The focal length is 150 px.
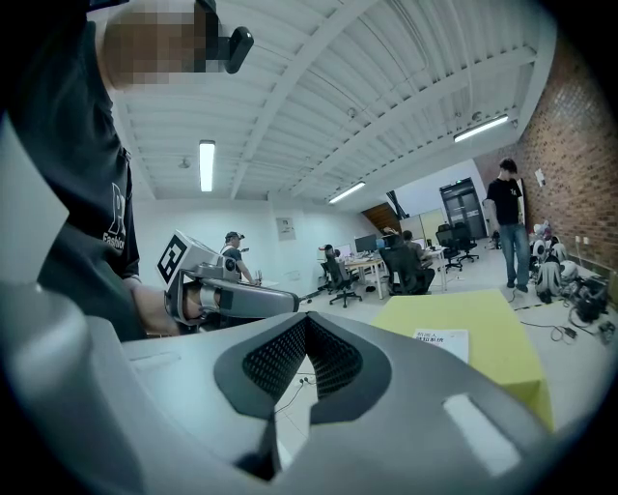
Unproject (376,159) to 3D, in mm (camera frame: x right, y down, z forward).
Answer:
(1549, -1912, 2961)

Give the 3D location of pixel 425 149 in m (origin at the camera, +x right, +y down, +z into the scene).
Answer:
(2.645, -2.099, 2.477)

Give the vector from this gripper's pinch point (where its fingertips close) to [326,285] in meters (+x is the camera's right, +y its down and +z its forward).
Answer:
(0.505, 1.206, 3.928)

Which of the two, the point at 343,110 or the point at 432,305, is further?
the point at 343,110

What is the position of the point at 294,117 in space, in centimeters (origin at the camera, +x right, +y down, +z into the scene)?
(-19.8, -171.2, 165.8)

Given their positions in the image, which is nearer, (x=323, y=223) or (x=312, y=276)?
(x=312, y=276)

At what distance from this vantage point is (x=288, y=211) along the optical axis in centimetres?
385.1

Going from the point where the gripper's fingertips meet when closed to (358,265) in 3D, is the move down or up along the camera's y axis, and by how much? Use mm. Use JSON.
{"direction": "down", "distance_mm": 422}

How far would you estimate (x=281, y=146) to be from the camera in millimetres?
2202

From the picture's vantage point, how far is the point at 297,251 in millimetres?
3770

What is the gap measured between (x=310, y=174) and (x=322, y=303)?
115.74 inches

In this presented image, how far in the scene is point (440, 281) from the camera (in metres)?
2.316

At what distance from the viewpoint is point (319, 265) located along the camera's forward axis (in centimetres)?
411.6

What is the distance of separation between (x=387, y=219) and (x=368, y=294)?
344.7 centimetres

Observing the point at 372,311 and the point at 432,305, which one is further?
the point at 372,311

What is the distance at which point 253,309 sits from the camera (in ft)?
0.428

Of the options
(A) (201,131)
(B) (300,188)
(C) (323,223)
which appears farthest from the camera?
(C) (323,223)

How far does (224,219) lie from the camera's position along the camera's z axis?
2.997 m

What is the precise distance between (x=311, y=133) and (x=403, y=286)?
2.683 meters

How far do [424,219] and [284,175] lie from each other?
17.395 ft

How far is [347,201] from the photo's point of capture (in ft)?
16.088

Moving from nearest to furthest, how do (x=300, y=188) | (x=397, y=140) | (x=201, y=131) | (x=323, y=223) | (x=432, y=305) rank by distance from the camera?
(x=432, y=305), (x=201, y=131), (x=397, y=140), (x=300, y=188), (x=323, y=223)

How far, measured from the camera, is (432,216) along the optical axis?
178.02 inches

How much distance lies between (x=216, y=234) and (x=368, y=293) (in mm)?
3569

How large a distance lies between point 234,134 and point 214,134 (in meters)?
0.276

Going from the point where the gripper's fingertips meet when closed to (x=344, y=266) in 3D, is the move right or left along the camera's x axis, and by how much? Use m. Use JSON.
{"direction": "right", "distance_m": 0.686}

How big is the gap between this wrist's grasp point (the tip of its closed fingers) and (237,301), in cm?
6.7
